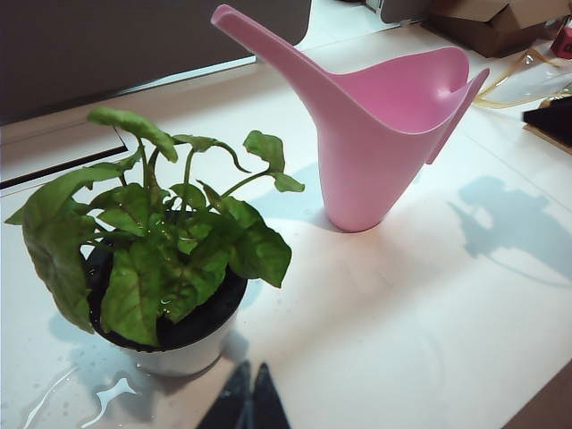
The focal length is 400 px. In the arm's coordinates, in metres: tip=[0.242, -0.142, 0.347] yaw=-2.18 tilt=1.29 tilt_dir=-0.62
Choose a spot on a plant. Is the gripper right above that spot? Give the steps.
Plant: pixel (173, 255)
Going straight down, the gripper lands: below the image
Error right in the image ≈ -0.063 m
Error up in the image ≈ 0.125 m
Image right, in the arm's axes = (cos(yaw), sin(yaw)) = (cos(-2.18), sin(-2.18)) = (-0.572, -0.820)
Image up, in the arm's axes = (-sin(yaw), cos(yaw)) = (0.820, -0.572)
Move = error right · image right + error up · image up = -0.063 · (-0.572, -0.820) + 0.125 · (0.820, -0.572) = (0.139, -0.020) m
Target = tip + move = (0.242, -0.142) + (0.139, -0.020) = (0.381, -0.162) m
Length of the move = √(0.139² + (-0.020)²) = 0.140 m
Lined up (within 0.02 m)? 0.140 ≥ 0.02, so no
